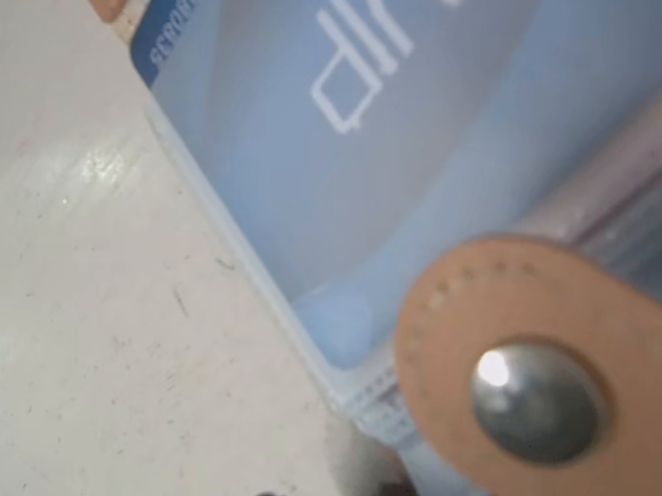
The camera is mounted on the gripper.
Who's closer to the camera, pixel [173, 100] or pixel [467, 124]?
pixel [467, 124]
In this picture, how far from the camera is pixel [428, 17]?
7.1 centimetres
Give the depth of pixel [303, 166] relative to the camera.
8.7 centimetres
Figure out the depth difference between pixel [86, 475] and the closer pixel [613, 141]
9.2 centimetres
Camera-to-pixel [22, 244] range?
15.9 centimetres
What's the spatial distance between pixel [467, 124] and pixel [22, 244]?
12.5 centimetres
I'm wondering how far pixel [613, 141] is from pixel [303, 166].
3.7 centimetres
